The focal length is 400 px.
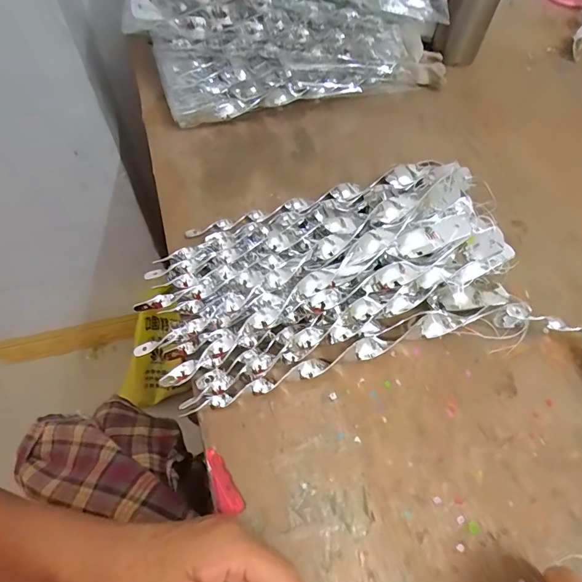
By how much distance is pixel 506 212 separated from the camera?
1.454ft

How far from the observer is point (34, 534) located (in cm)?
23.4

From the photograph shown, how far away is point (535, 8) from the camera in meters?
0.720

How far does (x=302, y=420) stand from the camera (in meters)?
0.317

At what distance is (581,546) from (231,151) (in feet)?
1.573

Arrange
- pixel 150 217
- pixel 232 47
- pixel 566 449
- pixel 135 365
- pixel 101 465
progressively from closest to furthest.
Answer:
pixel 566 449, pixel 101 465, pixel 232 47, pixel 150 217, pixel 135 365

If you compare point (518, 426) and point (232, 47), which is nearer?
point (518, 426)

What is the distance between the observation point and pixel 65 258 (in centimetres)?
78.6

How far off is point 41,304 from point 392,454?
2.786ft

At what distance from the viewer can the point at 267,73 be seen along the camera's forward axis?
53.0 centimetres

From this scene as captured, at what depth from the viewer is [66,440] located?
17.13 inches

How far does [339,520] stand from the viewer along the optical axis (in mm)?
283

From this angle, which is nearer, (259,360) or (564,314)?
(259,360)

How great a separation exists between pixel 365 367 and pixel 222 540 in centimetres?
17.2

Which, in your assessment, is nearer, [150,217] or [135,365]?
[150,217]

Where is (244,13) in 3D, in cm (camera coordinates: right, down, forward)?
(-5.2, -30.9, 44.8)

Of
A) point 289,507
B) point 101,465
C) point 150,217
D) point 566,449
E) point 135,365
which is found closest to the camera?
point 289,507

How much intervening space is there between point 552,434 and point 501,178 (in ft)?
0.988

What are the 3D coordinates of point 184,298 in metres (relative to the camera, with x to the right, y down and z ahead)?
(-0.090, 0.006, 0.340)

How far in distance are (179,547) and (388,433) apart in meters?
0.171

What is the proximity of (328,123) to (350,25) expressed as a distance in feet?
0.346

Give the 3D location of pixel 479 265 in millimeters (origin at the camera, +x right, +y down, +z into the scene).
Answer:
(166, -22, 352)

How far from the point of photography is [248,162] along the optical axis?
1.521ft
